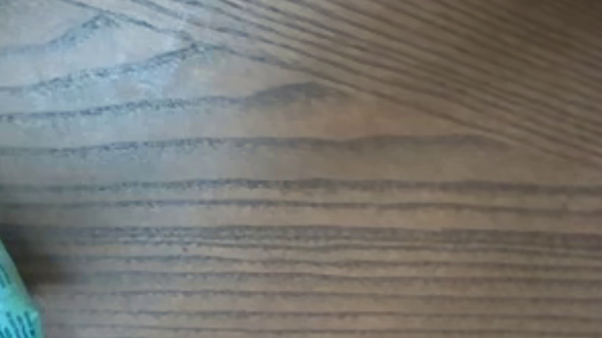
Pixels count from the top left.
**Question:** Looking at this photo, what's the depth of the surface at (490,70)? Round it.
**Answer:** ~29 centimeters

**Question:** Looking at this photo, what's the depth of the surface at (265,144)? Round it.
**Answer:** ~24 centimeters

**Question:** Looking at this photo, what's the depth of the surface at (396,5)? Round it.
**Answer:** ~26 centimeters

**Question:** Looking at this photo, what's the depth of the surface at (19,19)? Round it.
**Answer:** ~19 centimeters

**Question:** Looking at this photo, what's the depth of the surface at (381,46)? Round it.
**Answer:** ~26 centimeters

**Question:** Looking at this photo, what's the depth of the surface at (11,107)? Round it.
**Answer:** ~20 centimeters

